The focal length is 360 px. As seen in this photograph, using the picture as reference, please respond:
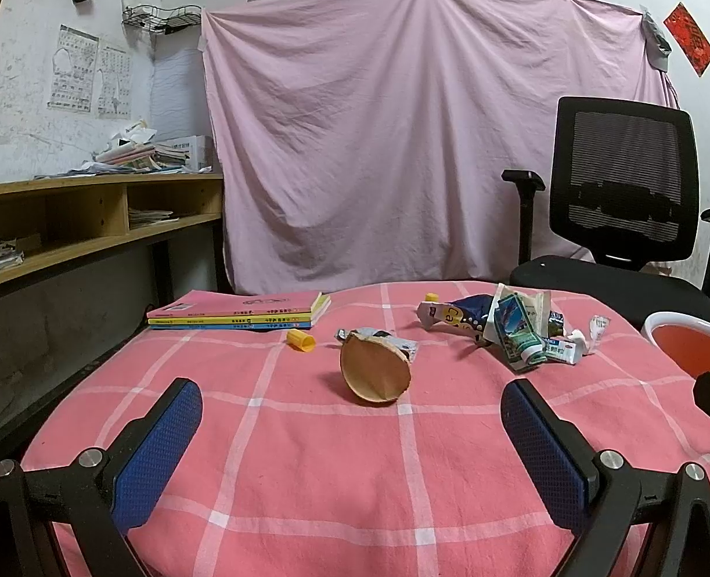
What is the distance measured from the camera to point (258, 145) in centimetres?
110.6

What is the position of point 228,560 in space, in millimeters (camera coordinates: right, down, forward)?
(-58, 127, 122)

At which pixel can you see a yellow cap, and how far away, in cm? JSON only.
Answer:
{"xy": [300, 341], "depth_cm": 31.7}

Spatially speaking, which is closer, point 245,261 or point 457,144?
point 457,144

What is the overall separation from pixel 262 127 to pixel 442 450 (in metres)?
1.170

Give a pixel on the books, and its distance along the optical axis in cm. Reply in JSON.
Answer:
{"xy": [239, 310], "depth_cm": 39.1}

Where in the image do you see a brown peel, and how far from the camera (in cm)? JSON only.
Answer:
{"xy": [376, 366], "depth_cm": 23.8}

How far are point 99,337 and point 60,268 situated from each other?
0.590m

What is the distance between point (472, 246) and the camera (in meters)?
1.115

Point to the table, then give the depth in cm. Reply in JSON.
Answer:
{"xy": [323, 497], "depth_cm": 16.5}

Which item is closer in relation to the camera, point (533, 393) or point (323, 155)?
point (533, 393)

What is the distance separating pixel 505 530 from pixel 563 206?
0.971 metres

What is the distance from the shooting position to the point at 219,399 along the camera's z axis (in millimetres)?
239

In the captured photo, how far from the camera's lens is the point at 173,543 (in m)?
0.122

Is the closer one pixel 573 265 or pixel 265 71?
pixel 573 265

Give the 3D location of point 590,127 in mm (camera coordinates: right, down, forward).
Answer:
(688, -461, 794)

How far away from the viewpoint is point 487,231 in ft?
3.684

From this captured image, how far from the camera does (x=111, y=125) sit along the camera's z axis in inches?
36.38

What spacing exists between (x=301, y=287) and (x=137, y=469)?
3.881ft

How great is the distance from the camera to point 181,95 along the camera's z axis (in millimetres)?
1100

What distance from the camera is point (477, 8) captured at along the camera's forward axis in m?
0.932
